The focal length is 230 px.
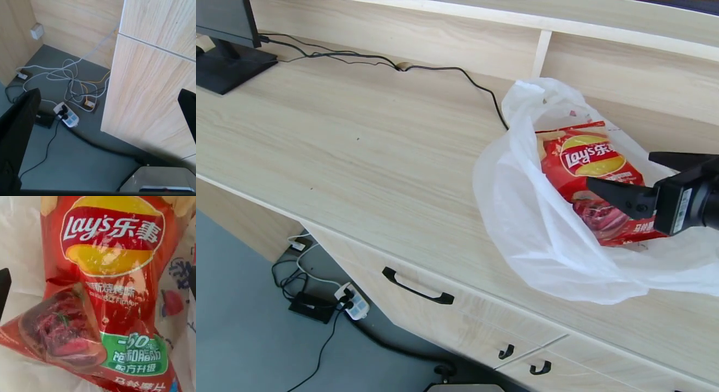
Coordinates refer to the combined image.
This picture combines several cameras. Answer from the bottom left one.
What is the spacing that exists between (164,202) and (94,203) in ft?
0.17

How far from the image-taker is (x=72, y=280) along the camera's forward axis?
166 mm

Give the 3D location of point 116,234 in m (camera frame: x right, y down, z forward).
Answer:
(0.012, -0.040, 0.152)

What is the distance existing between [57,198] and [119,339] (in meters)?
0.12

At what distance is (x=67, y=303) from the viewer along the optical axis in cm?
16.7

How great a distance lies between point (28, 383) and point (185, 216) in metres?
0.20

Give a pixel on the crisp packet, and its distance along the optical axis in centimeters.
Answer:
(113, 236), 15.2 centimeters

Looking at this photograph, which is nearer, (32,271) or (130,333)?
(130,333)

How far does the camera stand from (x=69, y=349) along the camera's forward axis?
0.506 feet

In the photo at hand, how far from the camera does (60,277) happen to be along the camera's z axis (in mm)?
174

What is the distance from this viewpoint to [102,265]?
150mm

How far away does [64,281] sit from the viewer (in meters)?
0.17

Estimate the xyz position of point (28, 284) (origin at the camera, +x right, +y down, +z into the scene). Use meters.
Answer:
(-0.077, -0.011, 0.245)

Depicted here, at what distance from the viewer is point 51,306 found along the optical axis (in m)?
0.17

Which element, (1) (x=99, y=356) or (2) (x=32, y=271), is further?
(2) (x=32, y=271)

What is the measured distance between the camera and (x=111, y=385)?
16.4 centimetres

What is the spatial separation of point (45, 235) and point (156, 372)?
12.9 cm
